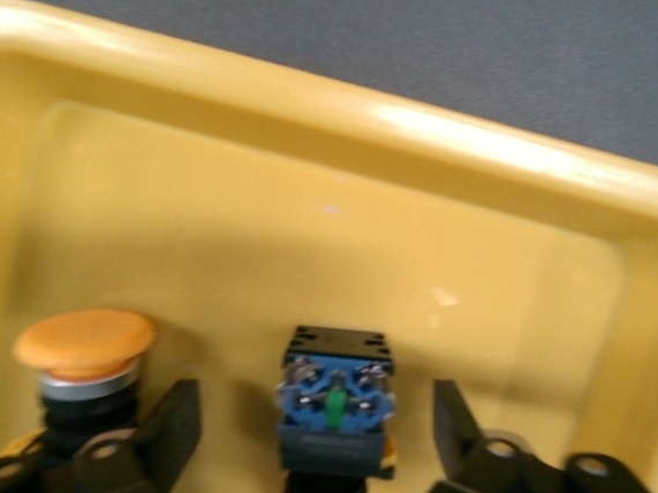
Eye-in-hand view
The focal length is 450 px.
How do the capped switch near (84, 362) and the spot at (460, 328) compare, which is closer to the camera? In this photo, of the capped switch near (84, 362) and the spot at (460, 328), the one closer to the camera is the capped switch near (84, 362).
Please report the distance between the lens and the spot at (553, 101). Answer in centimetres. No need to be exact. The range from the camera to the spot at (553, 101) is 16 centimetres.
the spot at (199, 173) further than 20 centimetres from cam No.
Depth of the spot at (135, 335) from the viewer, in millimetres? The spot at (135, 335) lies at roughly 147 millimetres from the camera.
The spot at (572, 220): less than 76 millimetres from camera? No.
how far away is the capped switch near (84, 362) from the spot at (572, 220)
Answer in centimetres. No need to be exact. Going straight from the spot at (572, 220) to the capped switch near (84, 362) covers 16 centimetres.
